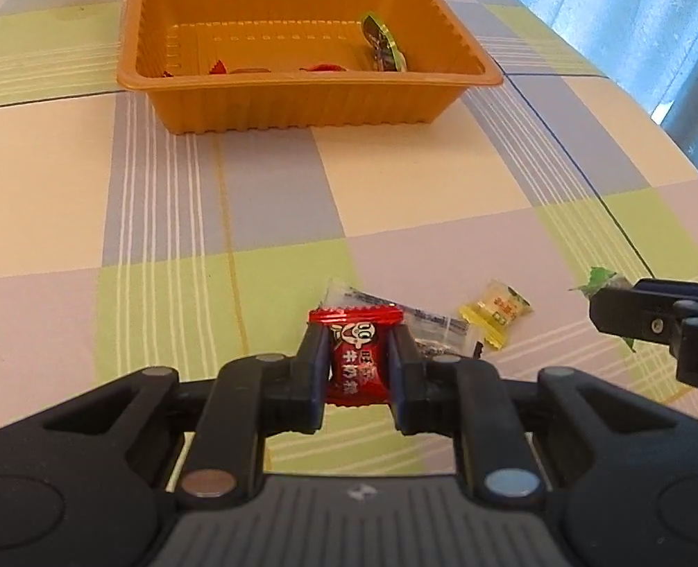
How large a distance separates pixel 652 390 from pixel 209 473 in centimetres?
29.9

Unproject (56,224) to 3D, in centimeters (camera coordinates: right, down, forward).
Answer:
(-17.9, -3.0, 28.0)

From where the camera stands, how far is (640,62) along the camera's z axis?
88.2 cm

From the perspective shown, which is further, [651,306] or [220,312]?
[220,312]

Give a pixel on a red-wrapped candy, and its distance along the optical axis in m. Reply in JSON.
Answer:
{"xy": [355, 352], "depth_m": 0.146}

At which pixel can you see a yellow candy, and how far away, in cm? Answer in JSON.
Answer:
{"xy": [496, 312], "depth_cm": 28.4}

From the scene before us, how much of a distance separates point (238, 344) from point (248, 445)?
19.3 centimetres

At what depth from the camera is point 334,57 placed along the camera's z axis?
16.88 inches

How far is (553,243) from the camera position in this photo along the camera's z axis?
0.342 meters

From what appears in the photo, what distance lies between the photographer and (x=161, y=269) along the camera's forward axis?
278mm

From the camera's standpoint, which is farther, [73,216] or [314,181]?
[314,181]

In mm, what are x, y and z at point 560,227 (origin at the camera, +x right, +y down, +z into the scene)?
(154, -38, 354)

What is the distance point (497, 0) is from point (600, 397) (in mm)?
672

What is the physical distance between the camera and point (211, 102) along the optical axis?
1.034ft

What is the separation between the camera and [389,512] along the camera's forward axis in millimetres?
59

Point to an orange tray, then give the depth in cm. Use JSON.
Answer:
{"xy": [304, 104], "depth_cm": 33.9}

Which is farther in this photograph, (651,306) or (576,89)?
(576,89)

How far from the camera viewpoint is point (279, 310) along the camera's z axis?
0.278 metres

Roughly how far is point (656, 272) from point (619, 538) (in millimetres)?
355

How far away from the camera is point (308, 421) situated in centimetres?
9.8
